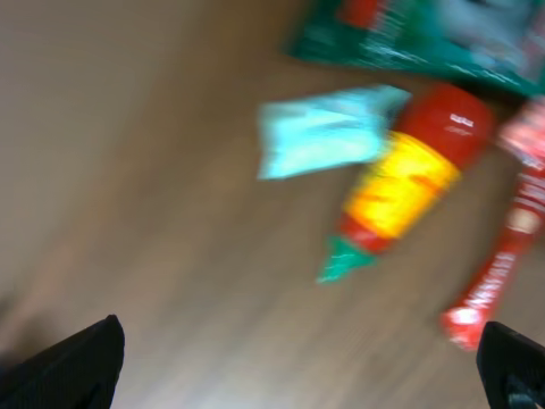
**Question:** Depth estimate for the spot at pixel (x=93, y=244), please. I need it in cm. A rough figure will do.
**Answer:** I'd estimate 46 cm.

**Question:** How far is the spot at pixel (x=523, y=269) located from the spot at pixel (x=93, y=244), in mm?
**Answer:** roughly 455 mm

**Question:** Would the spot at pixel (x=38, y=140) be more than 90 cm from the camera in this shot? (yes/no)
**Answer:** No

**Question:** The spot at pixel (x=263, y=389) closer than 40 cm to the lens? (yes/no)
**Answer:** Yes

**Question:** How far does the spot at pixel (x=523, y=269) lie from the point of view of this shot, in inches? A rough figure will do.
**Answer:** Roughly 11 in from the viewpoint.

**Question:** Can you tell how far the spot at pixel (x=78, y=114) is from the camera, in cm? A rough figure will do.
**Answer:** Approximately 42 cm.

